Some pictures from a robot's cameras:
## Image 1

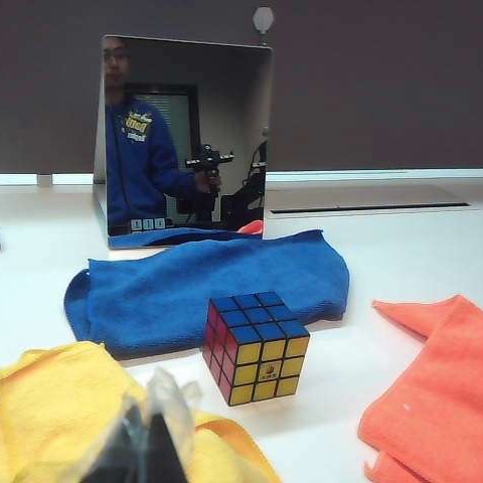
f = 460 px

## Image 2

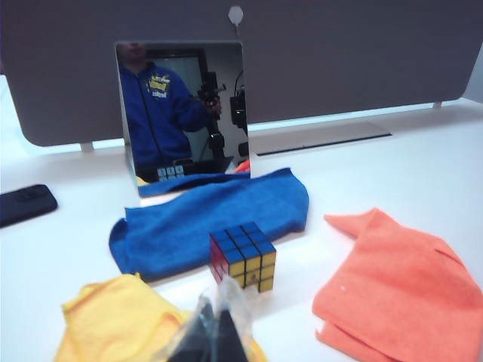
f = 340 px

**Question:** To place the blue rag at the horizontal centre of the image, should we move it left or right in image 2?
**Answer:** right

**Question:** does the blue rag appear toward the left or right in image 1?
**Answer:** left

